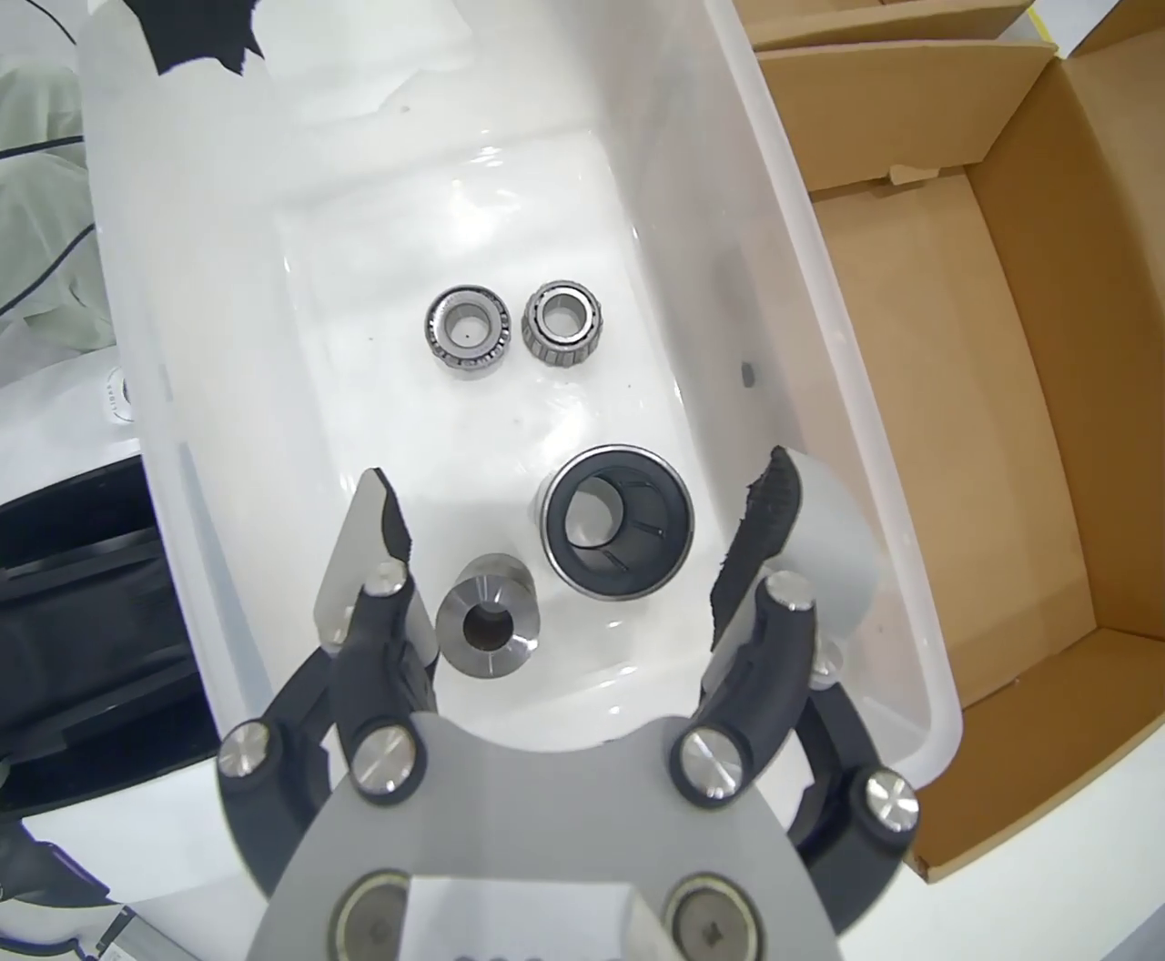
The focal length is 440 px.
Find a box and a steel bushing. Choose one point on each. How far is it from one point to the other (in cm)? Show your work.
Box: at (988, 188), depth ≈ 22.0 cm
Steel bushing: at (564, 318), depth ≈ 20.4 cm
Difference across the image ≈ 25.2 cm
Depth difference = 22.0 − 20.4 = 1.6 cm
Straight-line distance = √(difference across the image² + depth difference²) = √(25.2² + 1.6²) = 25.3 cm
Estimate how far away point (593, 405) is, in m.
0.210
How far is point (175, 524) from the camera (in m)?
0.105
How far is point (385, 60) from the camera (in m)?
0.154
